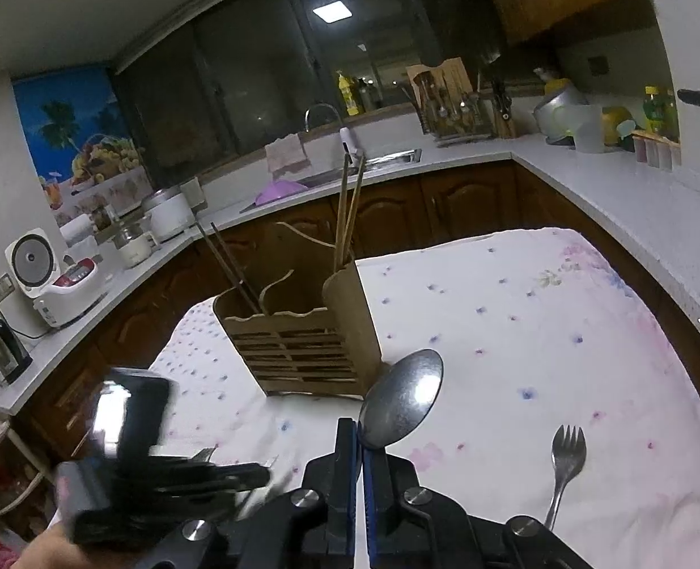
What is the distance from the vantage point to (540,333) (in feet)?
1.146

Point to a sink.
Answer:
[324,178]

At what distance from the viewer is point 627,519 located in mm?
143

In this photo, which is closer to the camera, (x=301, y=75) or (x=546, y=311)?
(x=546, y=311)

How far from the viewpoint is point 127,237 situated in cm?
143.7

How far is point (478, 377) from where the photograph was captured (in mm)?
326

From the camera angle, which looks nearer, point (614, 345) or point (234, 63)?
point (614, 345)

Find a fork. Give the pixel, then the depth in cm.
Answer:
(564, 471), 20.3 cm

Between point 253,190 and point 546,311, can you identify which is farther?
point 253,190

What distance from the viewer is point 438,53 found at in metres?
1.521

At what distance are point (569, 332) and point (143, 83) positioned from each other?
9.061ft

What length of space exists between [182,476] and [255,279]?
0.234m

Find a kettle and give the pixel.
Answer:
(7, 346)

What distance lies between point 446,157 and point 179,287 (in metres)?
1.241

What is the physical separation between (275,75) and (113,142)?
1.163 meters

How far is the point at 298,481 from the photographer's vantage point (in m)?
0.278

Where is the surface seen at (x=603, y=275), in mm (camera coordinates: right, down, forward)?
(348, -26, 390)

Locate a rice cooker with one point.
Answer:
(46, 278)

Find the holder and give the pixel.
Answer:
(301, 329)

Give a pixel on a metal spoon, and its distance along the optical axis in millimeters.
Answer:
(403, 397), 106 millimeters

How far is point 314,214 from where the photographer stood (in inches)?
54.69

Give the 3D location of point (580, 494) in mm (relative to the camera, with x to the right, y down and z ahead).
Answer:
(173, 147, 180)

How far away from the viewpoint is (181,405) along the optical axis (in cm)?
44.0
